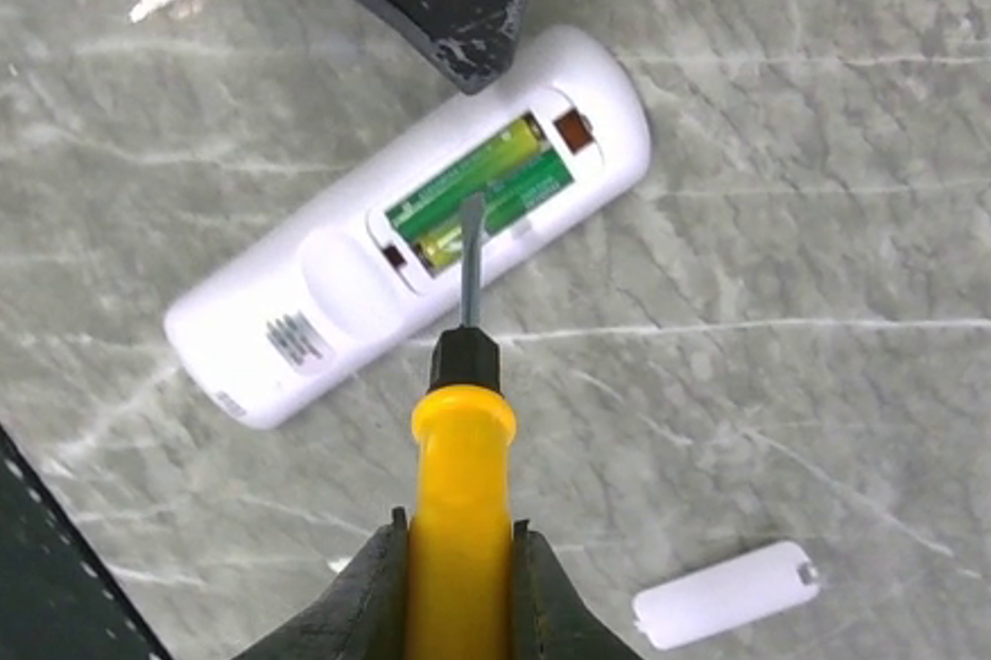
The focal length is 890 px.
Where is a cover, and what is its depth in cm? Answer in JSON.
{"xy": [725, 597], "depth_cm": 30.5}
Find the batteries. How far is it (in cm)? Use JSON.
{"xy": [480, 184], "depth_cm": 22.9}
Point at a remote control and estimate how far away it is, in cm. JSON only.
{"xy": [410, 220], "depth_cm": 23.2}
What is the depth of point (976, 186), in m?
0.254
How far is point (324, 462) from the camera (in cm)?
28.3
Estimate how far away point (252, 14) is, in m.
0.227
